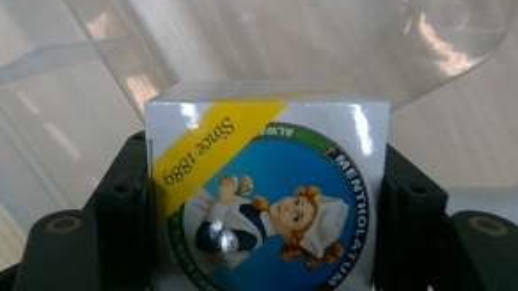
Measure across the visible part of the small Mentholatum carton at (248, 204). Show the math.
True span ≈ 4.6 cm
Edge pixels: (155, 204), (376, 204)
Span in pixels = 376 − 155 = 221 px
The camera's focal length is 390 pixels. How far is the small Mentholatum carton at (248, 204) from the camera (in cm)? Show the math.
Depth = focal length × true span ÷ span in pixels = 390 × 4.6 ÷ 221 = 8.1 cm
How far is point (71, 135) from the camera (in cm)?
19.2
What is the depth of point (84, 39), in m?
0.179
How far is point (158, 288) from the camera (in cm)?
8.4
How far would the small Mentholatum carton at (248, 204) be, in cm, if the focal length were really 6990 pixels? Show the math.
Depth = focal length × true span ÷ span in pixels = 6990 × 4.6 ÷ 221 = 145.5 cm
